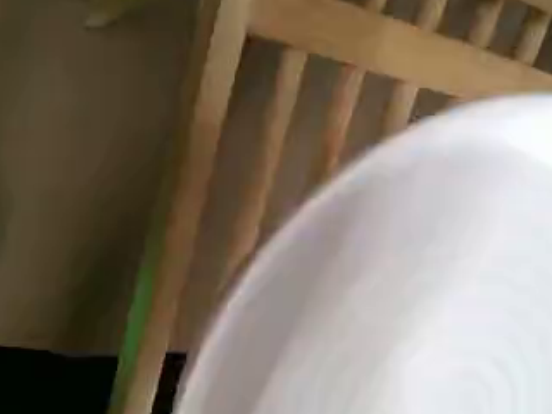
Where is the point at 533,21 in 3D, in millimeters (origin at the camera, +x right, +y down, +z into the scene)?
(90, -65, 256)

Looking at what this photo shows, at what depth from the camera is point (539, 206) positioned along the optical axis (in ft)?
0.603

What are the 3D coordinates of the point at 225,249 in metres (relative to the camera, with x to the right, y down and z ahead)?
(-0.017, 0.014, 0.220)

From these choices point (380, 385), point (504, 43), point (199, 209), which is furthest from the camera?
point (504, 43)

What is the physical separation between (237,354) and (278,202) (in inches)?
3.55

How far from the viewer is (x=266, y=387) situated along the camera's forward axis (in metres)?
0.159

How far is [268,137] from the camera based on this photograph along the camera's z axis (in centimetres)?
21.5

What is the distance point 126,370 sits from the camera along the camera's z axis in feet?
0.693

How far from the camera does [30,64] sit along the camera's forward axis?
393 mm

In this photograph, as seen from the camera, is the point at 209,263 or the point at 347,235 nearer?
the point at 347,235

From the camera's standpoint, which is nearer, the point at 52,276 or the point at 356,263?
the point at 356,263

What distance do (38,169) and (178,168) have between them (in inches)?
11.66

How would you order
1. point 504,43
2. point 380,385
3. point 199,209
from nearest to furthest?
point 380,385 → point 199,209 → point 504,43

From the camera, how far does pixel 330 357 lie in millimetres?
170

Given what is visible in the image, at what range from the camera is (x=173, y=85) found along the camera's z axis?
421mm

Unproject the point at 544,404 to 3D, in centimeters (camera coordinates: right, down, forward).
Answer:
(8.2, 6.1, 21.0)

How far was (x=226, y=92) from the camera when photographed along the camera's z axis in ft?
0.661

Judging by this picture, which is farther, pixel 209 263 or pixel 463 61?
pixel 463 61

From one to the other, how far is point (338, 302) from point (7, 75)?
309mm

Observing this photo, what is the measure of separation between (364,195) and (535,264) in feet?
0.221

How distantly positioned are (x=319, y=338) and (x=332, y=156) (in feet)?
0.274

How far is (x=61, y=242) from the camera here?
53.7 centimetres

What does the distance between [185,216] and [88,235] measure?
0.353 metres
